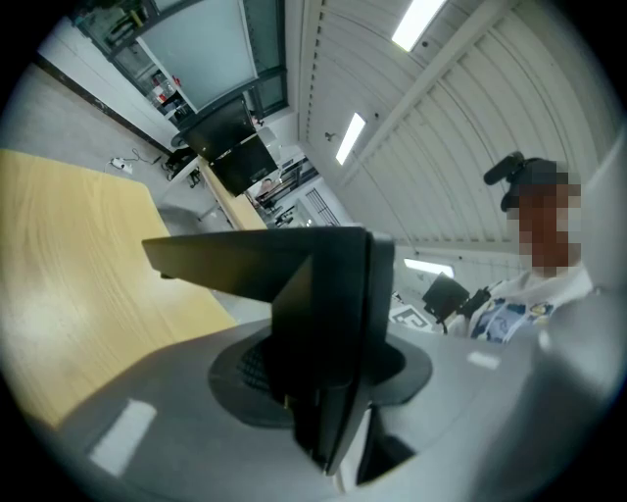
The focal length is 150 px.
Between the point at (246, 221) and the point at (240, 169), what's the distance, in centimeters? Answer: roughly 43.5 centimeters
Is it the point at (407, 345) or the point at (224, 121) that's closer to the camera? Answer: the point at (407, 345)
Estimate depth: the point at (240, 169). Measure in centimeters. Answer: roughly 105.3 centimeters
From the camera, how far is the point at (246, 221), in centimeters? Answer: roughly 112.4 centimeters
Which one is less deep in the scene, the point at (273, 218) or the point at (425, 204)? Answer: the point at (425, 204)
